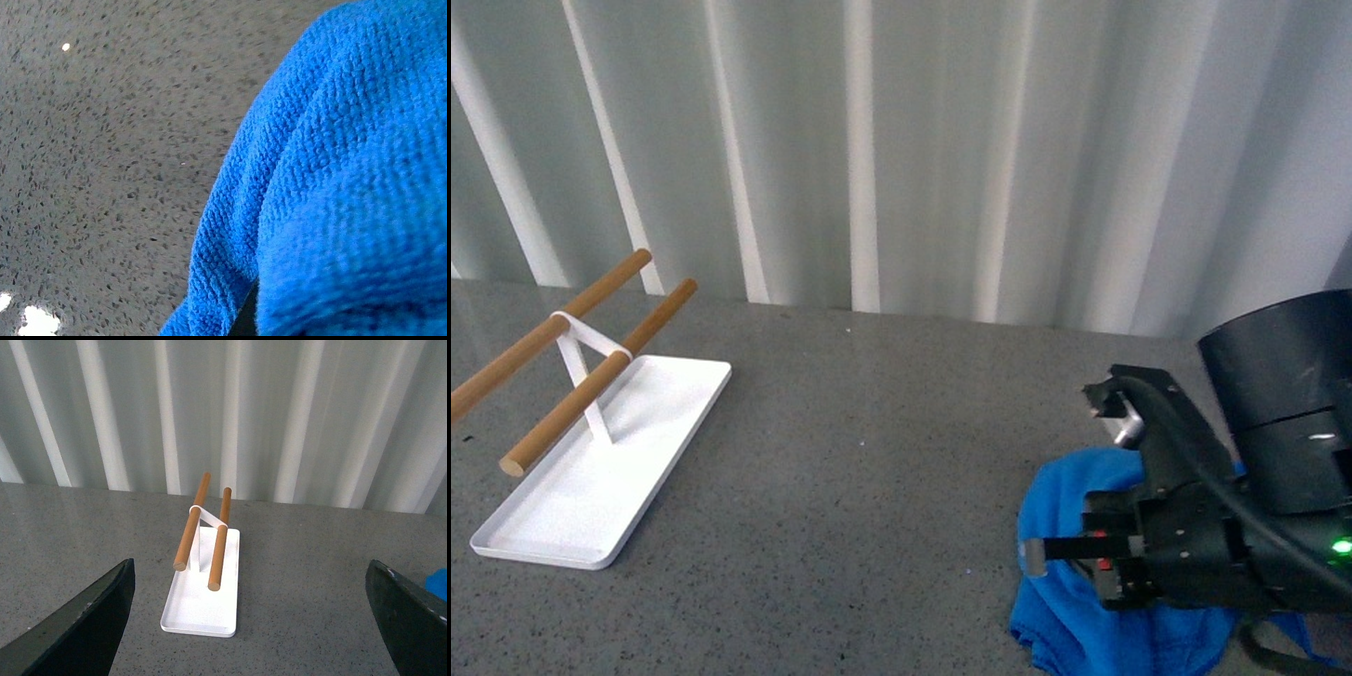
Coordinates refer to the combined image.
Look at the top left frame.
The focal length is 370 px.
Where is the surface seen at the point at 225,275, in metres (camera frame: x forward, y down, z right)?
(0.098, 0.029, 0.001)

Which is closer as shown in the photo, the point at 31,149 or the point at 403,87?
the point at 403,87

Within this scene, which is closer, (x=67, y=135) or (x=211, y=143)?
(x=211, y=143)

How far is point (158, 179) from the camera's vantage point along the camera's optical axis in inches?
6.58

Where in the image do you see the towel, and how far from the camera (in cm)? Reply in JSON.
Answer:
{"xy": [392, 179], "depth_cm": 5.8}

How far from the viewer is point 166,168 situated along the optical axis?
167 millimetres

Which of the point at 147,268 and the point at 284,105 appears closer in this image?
the point at 284,105

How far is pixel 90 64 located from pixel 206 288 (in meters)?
0.145

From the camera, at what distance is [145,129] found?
6.93 inches

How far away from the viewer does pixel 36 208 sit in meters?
0.186

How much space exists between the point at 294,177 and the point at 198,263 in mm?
42

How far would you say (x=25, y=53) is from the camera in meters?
0.214

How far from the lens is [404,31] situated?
0.082 metres

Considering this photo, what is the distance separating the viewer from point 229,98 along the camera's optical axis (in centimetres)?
16.5

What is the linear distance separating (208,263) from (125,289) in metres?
0.075

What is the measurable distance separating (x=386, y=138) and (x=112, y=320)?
140mm

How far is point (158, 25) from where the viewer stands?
18.8 cm

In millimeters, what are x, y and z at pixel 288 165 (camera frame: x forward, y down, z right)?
(78, -1, 14)
